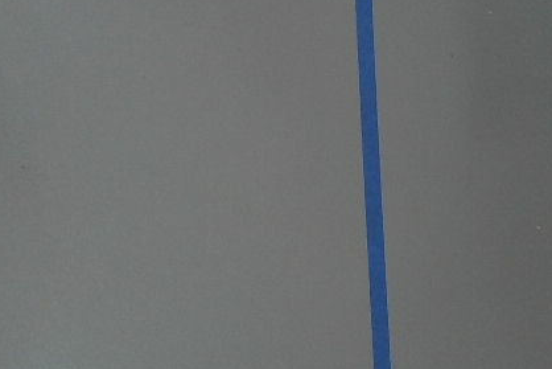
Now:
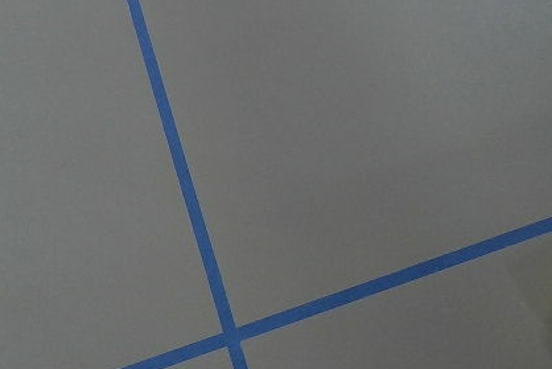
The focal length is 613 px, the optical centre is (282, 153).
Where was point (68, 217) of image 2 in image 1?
out of view
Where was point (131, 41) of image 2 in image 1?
out of view
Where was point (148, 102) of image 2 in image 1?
out of view
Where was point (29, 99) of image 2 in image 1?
out of view
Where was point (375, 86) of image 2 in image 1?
out of view
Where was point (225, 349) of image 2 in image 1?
out of view
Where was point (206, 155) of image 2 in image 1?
out of view
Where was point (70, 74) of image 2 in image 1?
out of view
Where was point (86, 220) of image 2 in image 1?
out of view
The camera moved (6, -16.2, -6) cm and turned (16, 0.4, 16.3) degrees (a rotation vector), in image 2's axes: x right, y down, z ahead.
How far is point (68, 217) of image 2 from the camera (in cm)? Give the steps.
In image 1: out of view, so can't triangulate
Depth ≈ 48.7 cm
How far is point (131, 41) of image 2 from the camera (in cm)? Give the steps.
In image 1: out of view, so can't triangulate
Depth ≈ 53.3 cm
